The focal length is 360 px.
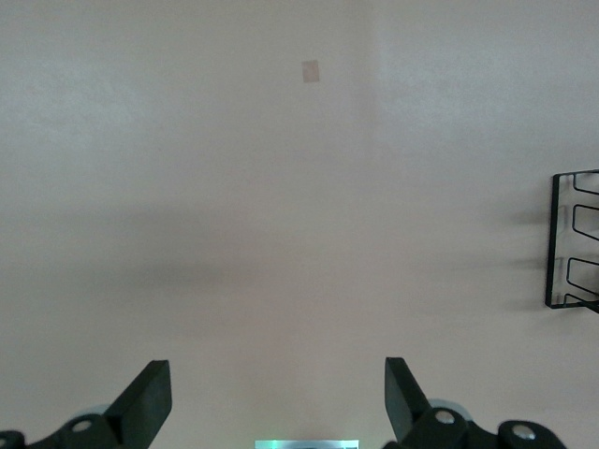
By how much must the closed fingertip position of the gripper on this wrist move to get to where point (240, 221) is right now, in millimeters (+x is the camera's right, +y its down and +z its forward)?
(-88, -74, 411)

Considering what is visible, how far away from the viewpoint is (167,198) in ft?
1.859

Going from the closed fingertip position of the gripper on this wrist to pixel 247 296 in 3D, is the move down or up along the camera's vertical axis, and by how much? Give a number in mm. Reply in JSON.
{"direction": "down", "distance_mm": 50}

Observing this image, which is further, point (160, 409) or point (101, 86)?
point (101, 86)

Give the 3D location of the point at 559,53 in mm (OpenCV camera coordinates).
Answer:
(375, -255, 525)

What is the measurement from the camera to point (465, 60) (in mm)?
526

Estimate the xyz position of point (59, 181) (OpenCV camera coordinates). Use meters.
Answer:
(-0.378, -0.074, 0.559)

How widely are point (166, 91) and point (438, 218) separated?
0.460 meters

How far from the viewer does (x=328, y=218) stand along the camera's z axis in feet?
1.888

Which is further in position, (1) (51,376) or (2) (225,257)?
(1) (51,376)

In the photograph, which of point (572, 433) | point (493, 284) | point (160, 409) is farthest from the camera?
point (572, 433)

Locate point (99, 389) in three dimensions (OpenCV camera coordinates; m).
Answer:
(-0.360, 0.286, 0.639)

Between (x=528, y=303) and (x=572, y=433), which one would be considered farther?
(x=572, y=433)

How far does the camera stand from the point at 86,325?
2.010 ft

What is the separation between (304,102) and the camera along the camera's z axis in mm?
537

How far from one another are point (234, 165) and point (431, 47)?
0.337 meters

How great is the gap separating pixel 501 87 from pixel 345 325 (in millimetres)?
444

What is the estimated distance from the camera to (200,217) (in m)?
0.574

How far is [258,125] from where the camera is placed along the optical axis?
544 mm

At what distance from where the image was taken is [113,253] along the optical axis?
23.05 inches

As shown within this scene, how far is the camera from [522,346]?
0.628 meters

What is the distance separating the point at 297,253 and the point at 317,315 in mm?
115

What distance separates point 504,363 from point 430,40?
0.550 metres

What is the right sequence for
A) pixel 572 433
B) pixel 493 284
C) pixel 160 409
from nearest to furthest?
pixel 160 409
pixel 493 284
pixel 572 433

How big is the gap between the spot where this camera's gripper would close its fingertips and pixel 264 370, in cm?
50.8

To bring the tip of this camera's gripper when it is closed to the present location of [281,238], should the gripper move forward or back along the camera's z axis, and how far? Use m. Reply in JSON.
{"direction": "forward", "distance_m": 0.418}

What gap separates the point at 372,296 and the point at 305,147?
0.878 feet
